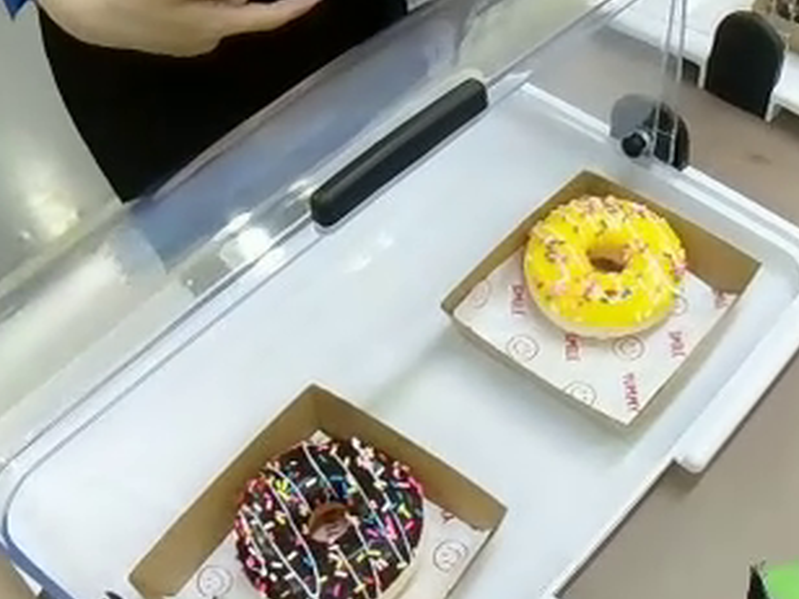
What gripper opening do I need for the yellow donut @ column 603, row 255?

9 centimeters or so.

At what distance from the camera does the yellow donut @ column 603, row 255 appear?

Around 55 centimeters.

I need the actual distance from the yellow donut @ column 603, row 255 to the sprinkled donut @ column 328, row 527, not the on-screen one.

Roughly 23 centimeters in a straight line.

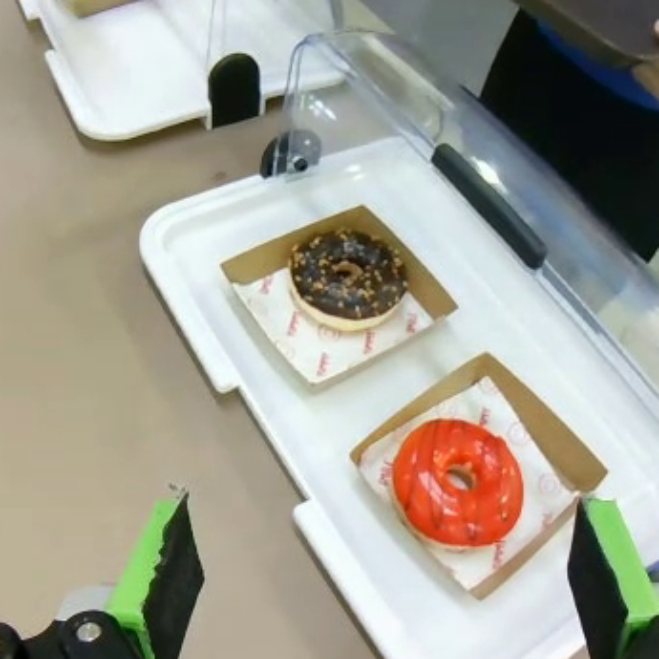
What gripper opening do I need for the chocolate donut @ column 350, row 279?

9 centimeters or so.

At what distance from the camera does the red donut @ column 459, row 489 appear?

Around 44 centimeters.

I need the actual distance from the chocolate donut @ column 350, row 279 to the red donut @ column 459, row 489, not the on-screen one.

Roughly 19 centimeters in a straight line.

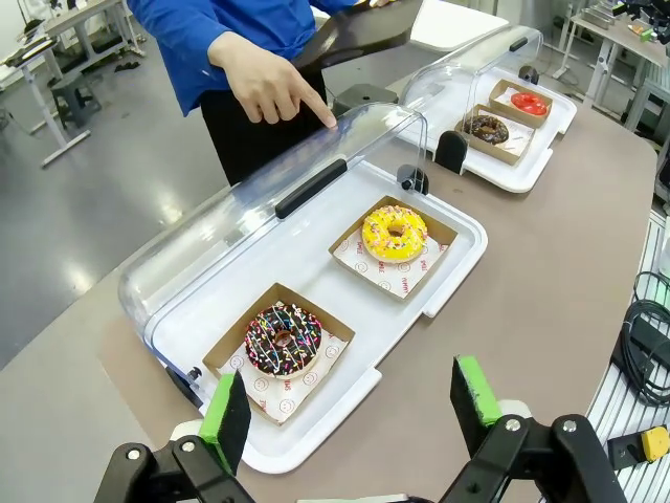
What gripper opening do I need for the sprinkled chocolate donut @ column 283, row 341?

9 centimeters or so.

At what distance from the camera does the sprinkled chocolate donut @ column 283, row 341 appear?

Around 44 centimeters.

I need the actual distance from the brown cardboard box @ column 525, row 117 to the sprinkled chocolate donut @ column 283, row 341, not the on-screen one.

Roughly 69 centimeters in a straight line.

